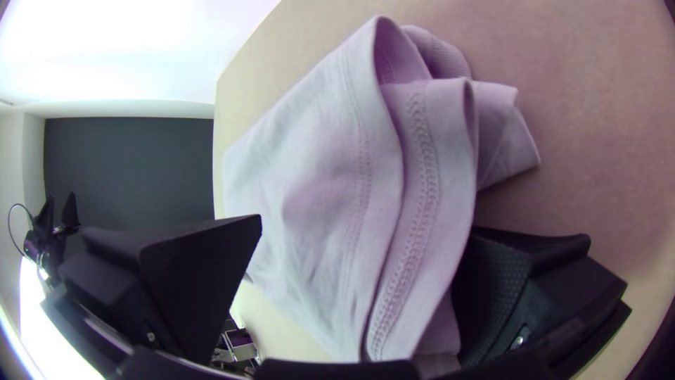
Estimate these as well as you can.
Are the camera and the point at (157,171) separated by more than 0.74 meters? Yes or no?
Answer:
Yes.
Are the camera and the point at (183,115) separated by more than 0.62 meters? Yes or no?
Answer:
Yes.
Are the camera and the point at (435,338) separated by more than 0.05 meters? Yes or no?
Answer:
Yes.
